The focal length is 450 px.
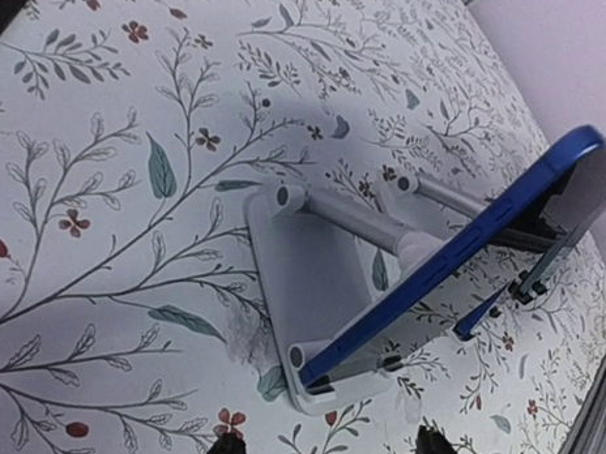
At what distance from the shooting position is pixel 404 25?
1.589 ft

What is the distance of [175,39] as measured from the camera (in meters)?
0.24

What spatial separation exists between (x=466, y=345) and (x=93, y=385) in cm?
24.4

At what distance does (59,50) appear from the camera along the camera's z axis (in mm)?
189

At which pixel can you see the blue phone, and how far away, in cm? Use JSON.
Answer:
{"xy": [451, 256], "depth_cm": 12.3}

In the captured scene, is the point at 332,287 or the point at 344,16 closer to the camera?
the point at 332,287

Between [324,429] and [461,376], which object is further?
[461,376]

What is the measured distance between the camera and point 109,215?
0.577ft

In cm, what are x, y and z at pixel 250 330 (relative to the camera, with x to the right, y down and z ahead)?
(-2.4, 4.6, 19.5)

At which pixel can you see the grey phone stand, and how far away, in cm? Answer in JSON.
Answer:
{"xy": [307, 273], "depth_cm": 22.5}

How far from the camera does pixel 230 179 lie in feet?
0.74

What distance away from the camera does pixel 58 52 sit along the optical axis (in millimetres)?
188

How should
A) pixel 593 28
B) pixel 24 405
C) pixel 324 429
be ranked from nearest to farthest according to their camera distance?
pixel 24 405
pixel 324 429
pixel 593 28

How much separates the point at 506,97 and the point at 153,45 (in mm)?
583

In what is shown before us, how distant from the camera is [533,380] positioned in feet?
1.09

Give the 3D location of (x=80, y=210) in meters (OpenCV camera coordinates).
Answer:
(-0.092, -0.007, 0.168)

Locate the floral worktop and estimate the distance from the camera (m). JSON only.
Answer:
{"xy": [75, 247], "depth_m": 0.161}

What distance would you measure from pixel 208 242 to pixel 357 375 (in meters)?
0.09

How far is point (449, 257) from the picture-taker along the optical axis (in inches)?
4.88

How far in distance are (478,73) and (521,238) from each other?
55.0 centimetres
